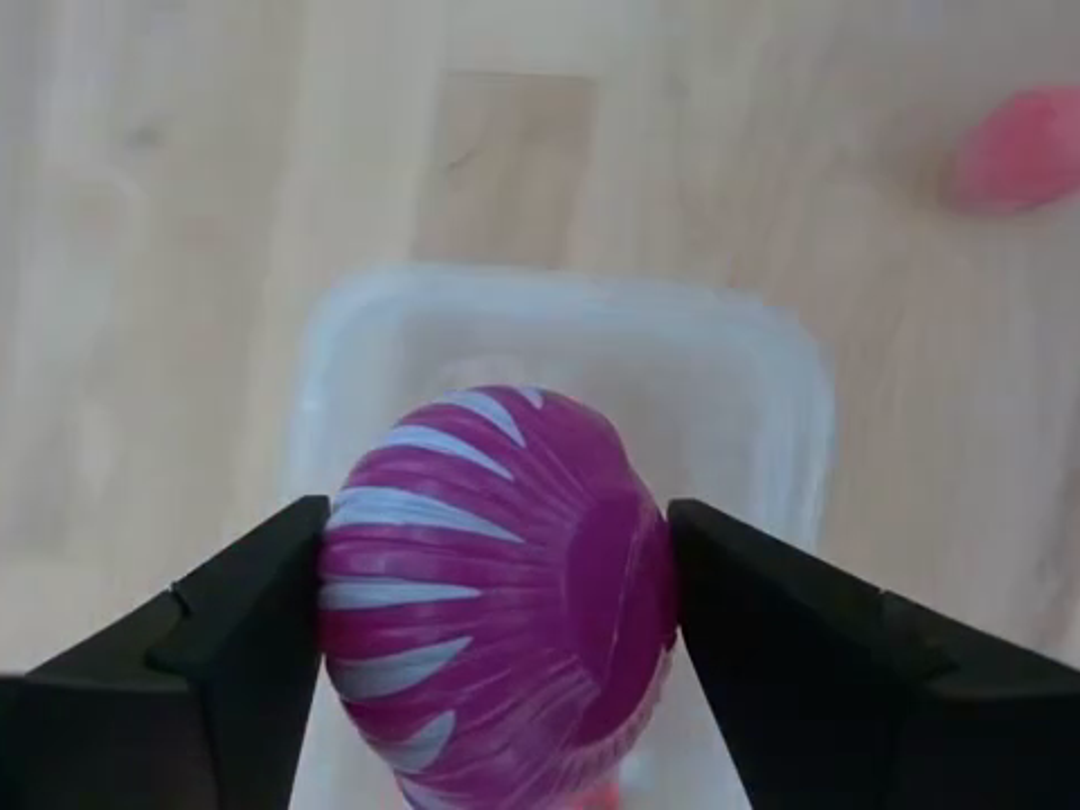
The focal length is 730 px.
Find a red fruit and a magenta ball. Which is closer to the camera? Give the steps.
Red fruit: pixel (1040, 149), depth ≈ 18.6 cm
Magenta ball: pixel (500, 599), depth ≈ 8.1 cm
Comparison: 8.1 < 18.6
Answer: magenta ball
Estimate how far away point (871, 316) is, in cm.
19.6
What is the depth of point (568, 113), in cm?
21.3
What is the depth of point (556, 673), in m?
0.082
